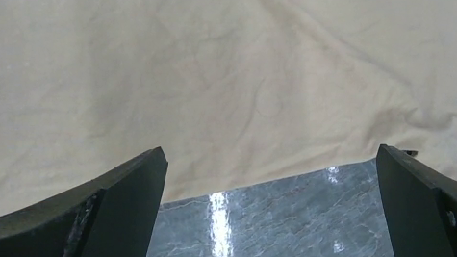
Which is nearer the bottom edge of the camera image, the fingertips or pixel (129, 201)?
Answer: pixel (129, 201)
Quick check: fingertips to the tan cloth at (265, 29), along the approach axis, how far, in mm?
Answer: 156 millimetres
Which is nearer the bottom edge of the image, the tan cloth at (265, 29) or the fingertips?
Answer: the fingertips
